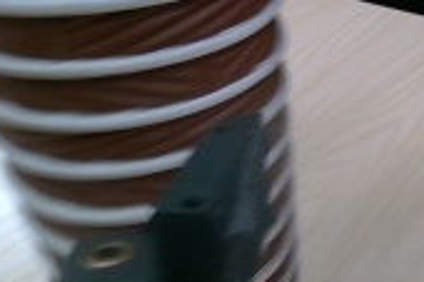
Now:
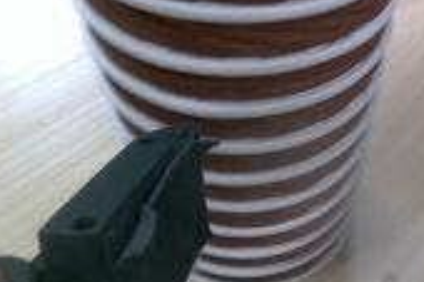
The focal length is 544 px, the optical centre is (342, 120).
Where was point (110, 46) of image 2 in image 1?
[32, 206]
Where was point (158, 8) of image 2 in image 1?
[57, 169]
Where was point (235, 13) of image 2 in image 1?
[121, 167]
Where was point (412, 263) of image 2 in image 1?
out of view
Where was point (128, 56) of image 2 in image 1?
[45, 213]
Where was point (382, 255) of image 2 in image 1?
out of view
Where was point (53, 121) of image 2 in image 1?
out of view
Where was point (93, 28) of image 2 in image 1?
[17, 193]
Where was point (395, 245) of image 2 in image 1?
out of view
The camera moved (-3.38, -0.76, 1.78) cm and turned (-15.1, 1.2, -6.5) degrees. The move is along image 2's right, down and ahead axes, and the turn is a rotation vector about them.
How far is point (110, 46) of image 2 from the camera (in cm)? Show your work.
In image 1: (32, 206)
Lens distortion: small
With the camera's turn undone = (32, 206) rotated by (15.1, -1.2, 6.5) degrees = (16, 25)
Parallax in x = 16 − 110 = -94 px
Pixels from centre = 16 − 342 = -326 px
Depth = (focal length × move right − pixels from centre × move ahead) / parallax = (544 × (-3.38) − (-326) × 1.78) / (-94) = (-1838.72 − (-580.28)) / (-94) = -1258.44 / (-94) = 13.4 cm
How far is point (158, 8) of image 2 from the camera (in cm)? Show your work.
In image 1: (57, 169)
Lens distortion: small
With the camera's turn undone = (57, 169) rotated by (15.1, -1.2, 6.5) degrees = (41, -10)
Parallax in x = 41 − 158 = -117 px
Pixels from centre = 41 − 342 = -301 px
Depth = (focal length × move right − pixels from centre × move ahead) / parallax = (544 × (-3.38) − (-301) × 1.78) / (-117) = (-1838.72 − (-535.78)) / (-117) = -1302.94 / (-117) = 11.1 cm
